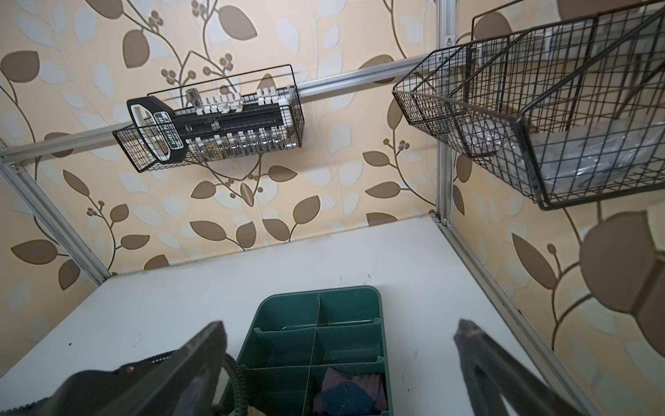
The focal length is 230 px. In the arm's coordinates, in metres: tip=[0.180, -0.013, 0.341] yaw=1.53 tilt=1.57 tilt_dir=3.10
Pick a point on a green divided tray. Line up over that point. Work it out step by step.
Green divided tray: at (317, 330)
Spot straight below the gripper: below the image
Error right in the image ≈ -0.090 m
Error up in the image ≈ 0.205 m
Image right, in the arm's axes = (cos(yaw), sin(yaw)) = (cos(1.53), sin(1.53)) = (0.041, 0.999)
Image up, in the arm's axes = (-sin(yaw), cos(yaw)) = (-0.999, 0.041)
Move = error right * image right + error up * image up = -0.090 * (0.041, 0.999) + 0.205 * (-0.999, 0.041) = (-0.208, -0.082) m
Goal = tip + move = (0.180, -0.013) + (-0.208, -0.082) = (-0.028, -0.095) m
Distance to move = sqrt((-0.208)^2 + (-0.082)^2) = 0.224 m
Lined up before the move (within 0.02 m)? 0.224 >= 0.02, so no
